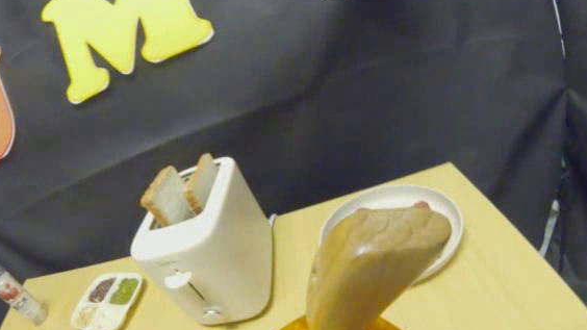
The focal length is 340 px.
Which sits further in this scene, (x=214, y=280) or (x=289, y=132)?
(x=289, y=132)

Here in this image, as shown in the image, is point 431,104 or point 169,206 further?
point 431,104

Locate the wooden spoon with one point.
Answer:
[369,271]

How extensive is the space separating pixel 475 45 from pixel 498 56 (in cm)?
6.5

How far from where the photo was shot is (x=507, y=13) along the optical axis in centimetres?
54.6

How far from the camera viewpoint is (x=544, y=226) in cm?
79.7

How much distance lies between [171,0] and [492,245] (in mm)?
727

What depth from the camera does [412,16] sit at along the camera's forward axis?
0.567m

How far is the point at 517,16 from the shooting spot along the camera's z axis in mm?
546

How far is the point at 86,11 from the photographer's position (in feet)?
1.802

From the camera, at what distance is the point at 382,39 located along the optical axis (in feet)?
1.928

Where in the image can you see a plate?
(455, 237)

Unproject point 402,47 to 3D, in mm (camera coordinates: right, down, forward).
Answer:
(206, -264, 594)

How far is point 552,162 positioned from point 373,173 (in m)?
0.512

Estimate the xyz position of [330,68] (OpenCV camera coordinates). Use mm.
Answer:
(67, -210, 612)

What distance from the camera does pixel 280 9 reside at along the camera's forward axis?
0.569 metres

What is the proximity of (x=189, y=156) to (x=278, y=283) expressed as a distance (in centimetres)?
36.2

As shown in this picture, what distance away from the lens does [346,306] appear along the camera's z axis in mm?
88

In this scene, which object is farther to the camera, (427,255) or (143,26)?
(143,26)
